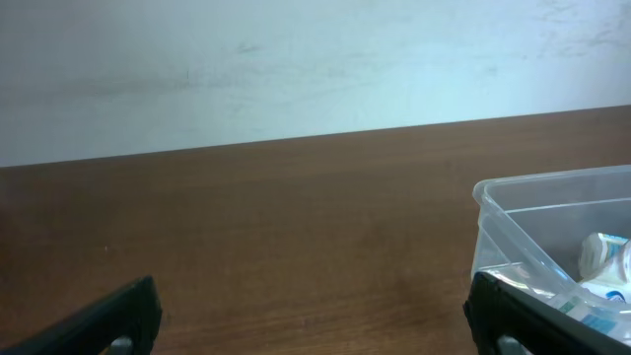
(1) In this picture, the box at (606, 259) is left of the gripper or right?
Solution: Right.
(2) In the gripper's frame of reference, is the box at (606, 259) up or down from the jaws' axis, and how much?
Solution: Down 100 mm.
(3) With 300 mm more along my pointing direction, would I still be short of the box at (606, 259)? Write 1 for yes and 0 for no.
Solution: 0
